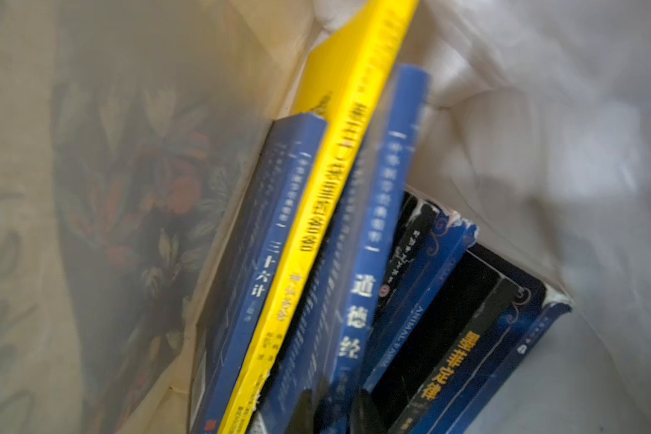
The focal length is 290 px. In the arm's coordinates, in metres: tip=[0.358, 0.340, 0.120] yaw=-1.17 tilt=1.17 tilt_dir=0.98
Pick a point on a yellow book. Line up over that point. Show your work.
Yellow book: at (329, 202)
Spot straight below the gripper: (440, 396)
Gap right in the image ~ 0.005 m, ignoring height (the point only appears left of the landing spot because of the viewpoint)
Gap up in the image ~ 0.065 m
Image right, in the arm's axes = (cos(yaw), sin(yaw)) = (cos(-1.17), sin(-1.17)) = (0.390, -0.921)
Image up, in the arm's axes = (-sin(yaw), cos(yaw)) = (0.921, 0.390)
Move = gap right * image right + gap up * image up = 0.005 * (0.390, -0.921) + 0.065 * (0.921, 0.390) = (0.062, 0.021) m
Goal = tip + move = (0.358, 0.340) + (0.062, 0.021) = (0.420, 0.361) m
Length of the move = sqrt(0.062**2 + 0.021**2) = 0.065 m
Lined up before moving (within 0.02 m)? 0.065 >= 0.02, so no
